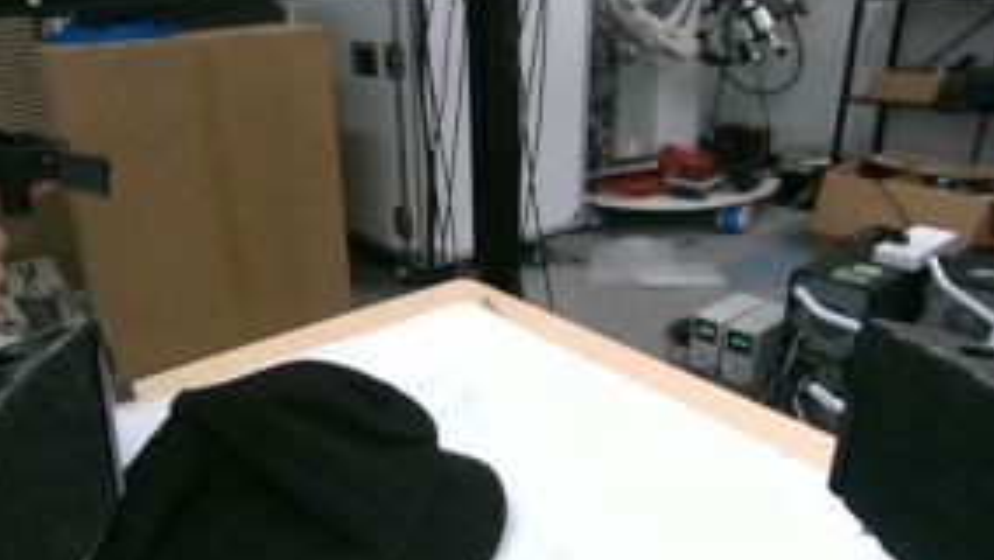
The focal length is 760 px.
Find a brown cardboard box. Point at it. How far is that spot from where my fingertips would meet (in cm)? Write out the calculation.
Where the fingertips would meet: at (451, 362), depth ≈ 11.2 cm
Brown cardboard box: at (204, 106), depth ≈ 213.8 cm
Forward = object depth - fingertip depth = 213.8 - 11.2 = 202.6 cm
Right of the fingertips ≈ -53.2 cm
Down from the fingertips ≈ -59.9 cm
Total distance = √(forward² + right² + down²) = √(202.6² + (-53.2)² + (-59.9)²) = 217.9 cm
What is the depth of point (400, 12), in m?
2.424
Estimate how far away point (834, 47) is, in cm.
352.8
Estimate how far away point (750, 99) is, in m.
3.930
